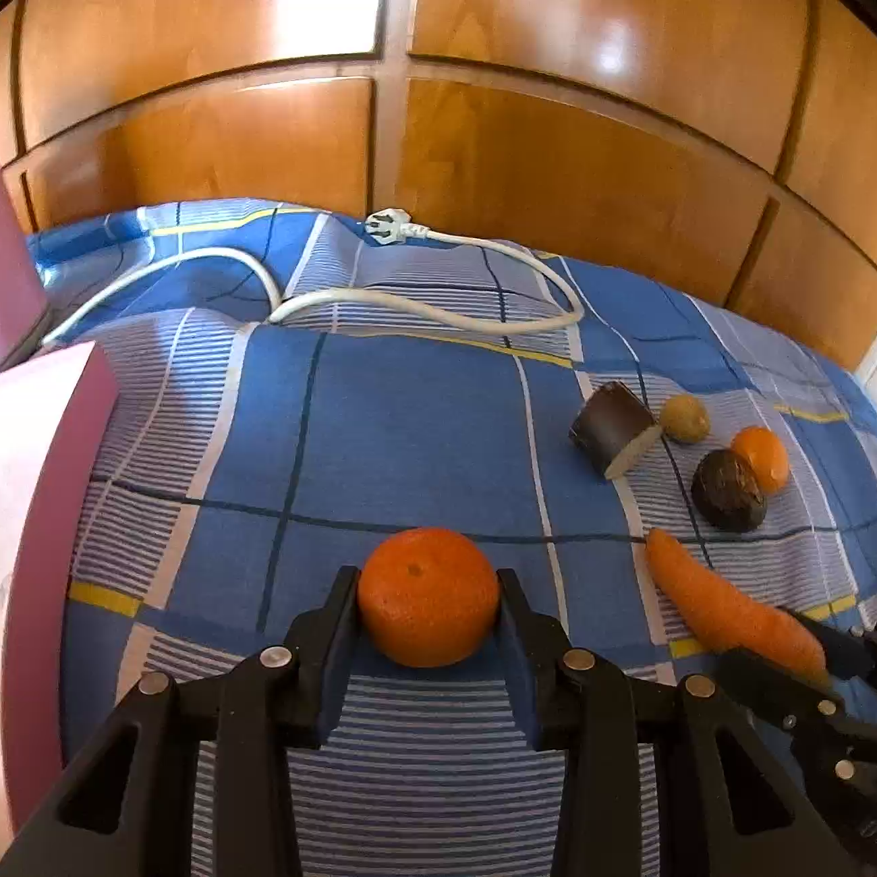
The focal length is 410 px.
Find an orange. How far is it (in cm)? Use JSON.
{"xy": [426, 589], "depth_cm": 9.5}
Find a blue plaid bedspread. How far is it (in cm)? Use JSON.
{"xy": [261, 458], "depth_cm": 14.8}
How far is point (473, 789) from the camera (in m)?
0.087
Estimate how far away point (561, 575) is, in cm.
13.4
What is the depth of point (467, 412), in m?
0.172
